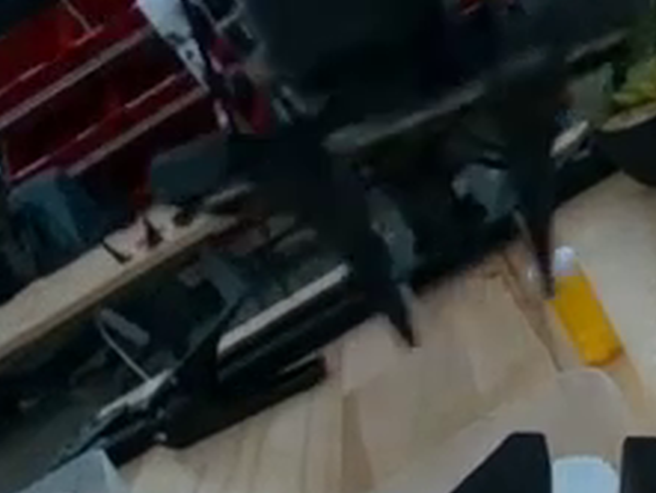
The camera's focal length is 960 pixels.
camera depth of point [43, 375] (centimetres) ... 378.7
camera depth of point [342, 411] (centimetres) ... 62.7
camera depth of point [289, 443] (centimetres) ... 63.1
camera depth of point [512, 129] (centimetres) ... 33.1
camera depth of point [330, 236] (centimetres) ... 35.1
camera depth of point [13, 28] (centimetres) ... 395.2
